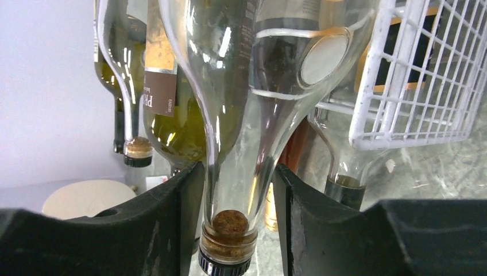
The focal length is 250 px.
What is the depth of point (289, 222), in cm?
9.2
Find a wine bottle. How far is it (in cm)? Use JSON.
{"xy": [105, 75], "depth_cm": 30.3}
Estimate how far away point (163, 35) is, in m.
0.148
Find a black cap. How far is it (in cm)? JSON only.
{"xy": [134, 162], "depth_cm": 25.6}
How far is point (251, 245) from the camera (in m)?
0.127
